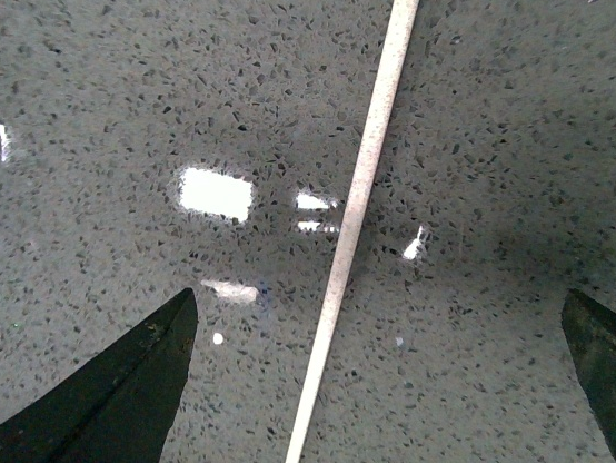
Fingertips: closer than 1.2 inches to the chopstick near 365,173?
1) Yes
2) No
2
